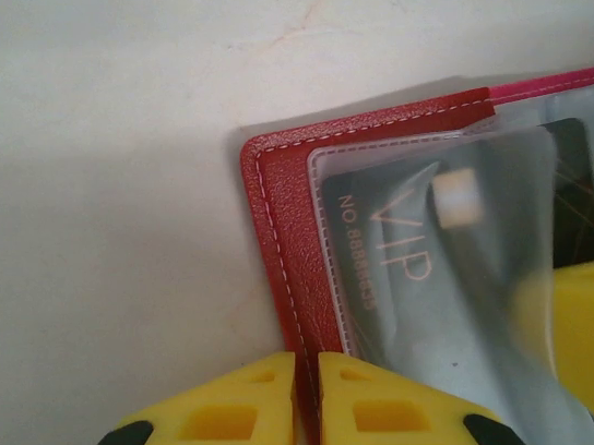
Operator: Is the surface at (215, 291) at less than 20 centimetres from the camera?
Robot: Yes.
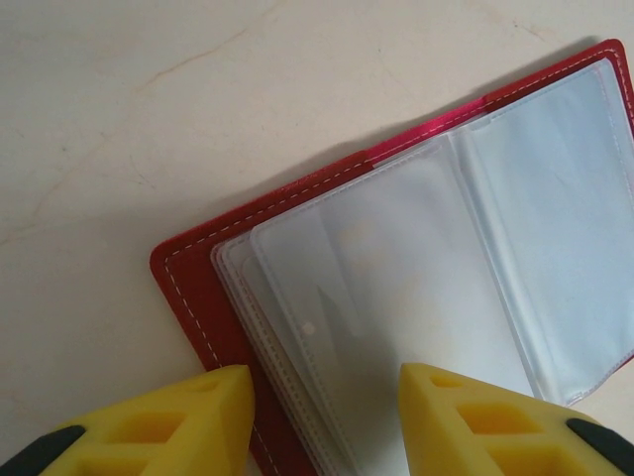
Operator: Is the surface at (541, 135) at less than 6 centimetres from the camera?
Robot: No.
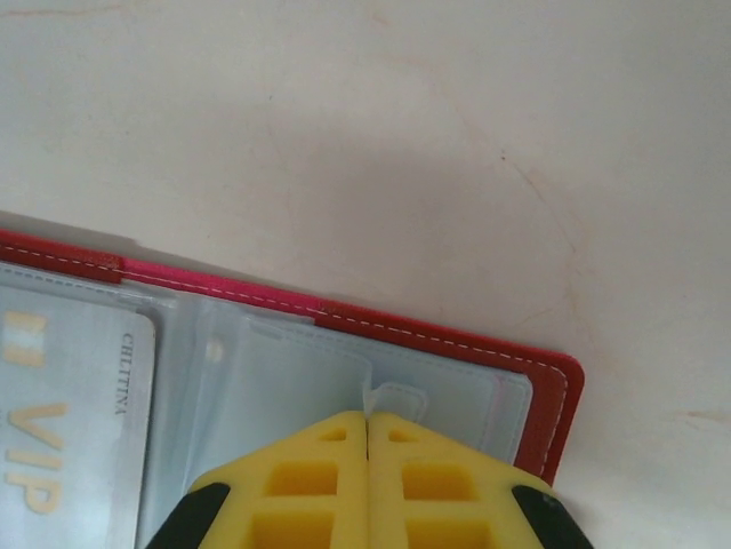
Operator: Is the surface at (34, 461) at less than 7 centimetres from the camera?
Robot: No.
